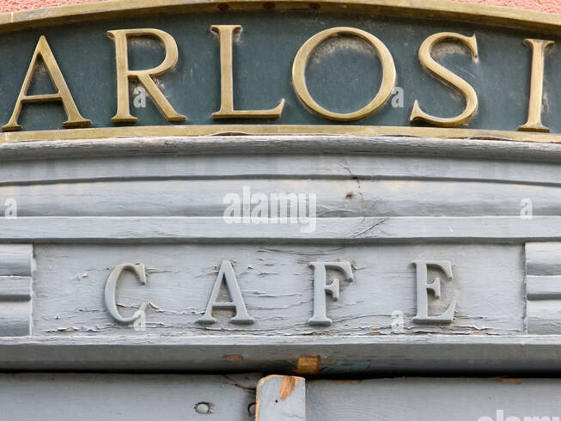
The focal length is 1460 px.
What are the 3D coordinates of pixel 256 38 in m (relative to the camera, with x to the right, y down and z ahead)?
(-0.05, -0.37, 3.17)

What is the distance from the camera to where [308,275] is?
302cm

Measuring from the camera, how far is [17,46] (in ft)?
10.4

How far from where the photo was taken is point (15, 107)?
10.3 feet

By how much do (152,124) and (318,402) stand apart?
690mm

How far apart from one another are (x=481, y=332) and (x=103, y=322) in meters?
0.77

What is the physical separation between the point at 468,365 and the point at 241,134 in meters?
0.68

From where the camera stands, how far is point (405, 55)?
3.17 metres

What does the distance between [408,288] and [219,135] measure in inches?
20.1

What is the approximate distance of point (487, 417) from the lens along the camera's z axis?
3038 millimetres

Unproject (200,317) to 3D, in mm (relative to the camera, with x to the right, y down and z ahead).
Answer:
(-164, 219, 2994)

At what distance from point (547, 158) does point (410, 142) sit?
0.96 feet

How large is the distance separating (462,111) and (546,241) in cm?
33

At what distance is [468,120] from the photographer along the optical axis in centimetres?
311

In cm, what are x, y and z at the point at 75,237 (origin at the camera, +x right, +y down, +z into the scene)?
(-43, 6, 303)

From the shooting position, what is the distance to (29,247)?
9.97 ft

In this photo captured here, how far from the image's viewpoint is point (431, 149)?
10.1ft

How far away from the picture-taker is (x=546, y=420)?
303 centimetres
